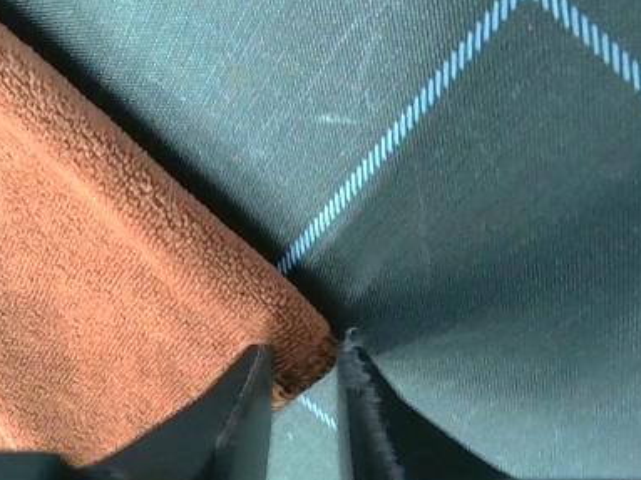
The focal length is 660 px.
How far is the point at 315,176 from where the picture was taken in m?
0.13

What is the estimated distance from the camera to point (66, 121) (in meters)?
0.14

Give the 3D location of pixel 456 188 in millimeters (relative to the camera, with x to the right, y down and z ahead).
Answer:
(25, -10, 122)

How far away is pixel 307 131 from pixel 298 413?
0.268 ft

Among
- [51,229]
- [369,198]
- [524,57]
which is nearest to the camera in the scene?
[524,57]

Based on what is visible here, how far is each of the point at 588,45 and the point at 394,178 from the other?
0.04 m

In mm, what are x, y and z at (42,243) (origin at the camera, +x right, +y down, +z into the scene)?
(-70, 1, 163)

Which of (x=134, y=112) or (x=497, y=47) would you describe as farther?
(x=134, y=112)

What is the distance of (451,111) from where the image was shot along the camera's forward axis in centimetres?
11.5

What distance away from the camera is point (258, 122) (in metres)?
0.13

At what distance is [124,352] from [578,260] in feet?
0.38

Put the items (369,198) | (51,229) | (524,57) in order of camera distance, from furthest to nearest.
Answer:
(51,229) > (369,198) > (524,57)

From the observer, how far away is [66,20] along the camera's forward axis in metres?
0.14

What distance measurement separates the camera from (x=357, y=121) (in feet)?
0.40

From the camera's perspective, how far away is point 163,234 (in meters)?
0.14

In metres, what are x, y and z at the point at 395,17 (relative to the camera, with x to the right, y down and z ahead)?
(0.012, -0.037, 0.111)

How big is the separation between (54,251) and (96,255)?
14 millimetres

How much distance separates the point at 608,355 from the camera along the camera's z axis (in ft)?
0.42

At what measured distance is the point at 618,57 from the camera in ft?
0.33

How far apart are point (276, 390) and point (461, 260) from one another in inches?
2.25

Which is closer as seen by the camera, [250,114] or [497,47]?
[497,47]

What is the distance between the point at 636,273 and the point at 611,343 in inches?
0.66
